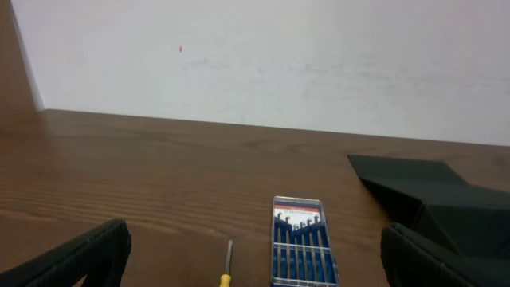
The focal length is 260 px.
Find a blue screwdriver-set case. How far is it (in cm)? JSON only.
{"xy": [304, 264], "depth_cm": 27.9}
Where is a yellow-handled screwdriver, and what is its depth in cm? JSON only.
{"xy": [227, 273], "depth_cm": 27.8}
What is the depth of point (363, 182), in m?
0.446
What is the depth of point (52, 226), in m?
0.323
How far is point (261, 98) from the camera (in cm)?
59.9
